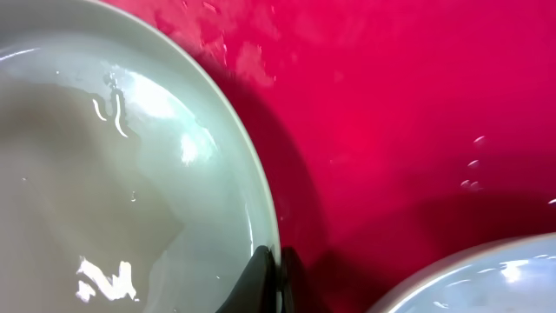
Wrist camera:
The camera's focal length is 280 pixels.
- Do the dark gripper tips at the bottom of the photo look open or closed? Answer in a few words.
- Closed or nearly closed
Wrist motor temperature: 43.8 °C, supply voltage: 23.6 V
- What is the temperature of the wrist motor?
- The wrist motor temperature is 43.8 °C.
- Checking: how far is the plate at x=103, y=174 from my camera right now? Use inches. Tell me briefly.
- The plate at x=103, y=174 sits about 4.4 inches away.
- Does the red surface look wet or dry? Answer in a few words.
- Wet and shiny
- i need the depth for the spot at pixel x=486, y=236
Use inches. Tell me briefly.
- Depth: 4.0 inches.
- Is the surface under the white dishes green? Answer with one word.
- No
- From the camera, how far is the spot at pixel x=321, y=50? Use inches. Tell me briefly.
- Approximately 4.1 inches.
